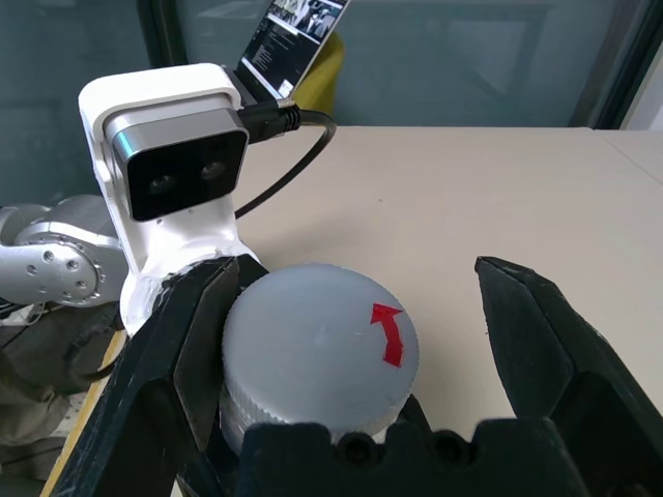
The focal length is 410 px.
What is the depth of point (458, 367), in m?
0.288
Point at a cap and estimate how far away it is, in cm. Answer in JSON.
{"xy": [320, 347], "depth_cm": 10.3}
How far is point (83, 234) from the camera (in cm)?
21.3
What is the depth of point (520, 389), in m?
0.096
